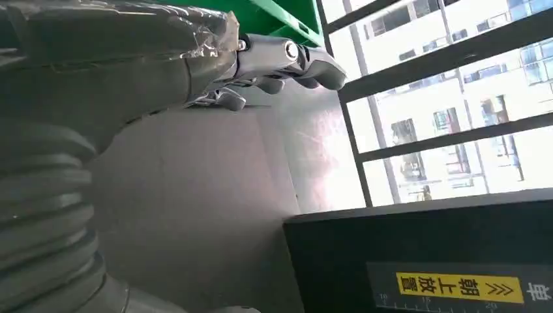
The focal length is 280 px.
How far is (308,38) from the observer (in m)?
0.303

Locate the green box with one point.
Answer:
(274, 15)
